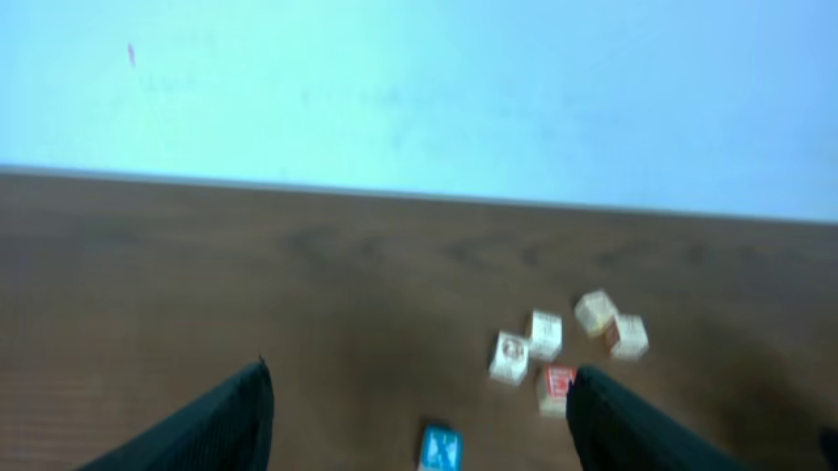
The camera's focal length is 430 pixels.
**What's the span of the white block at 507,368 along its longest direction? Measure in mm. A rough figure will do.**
46 millimetres.

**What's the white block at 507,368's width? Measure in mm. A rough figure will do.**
32 millimetres.

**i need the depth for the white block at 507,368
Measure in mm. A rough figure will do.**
407 millimetres.

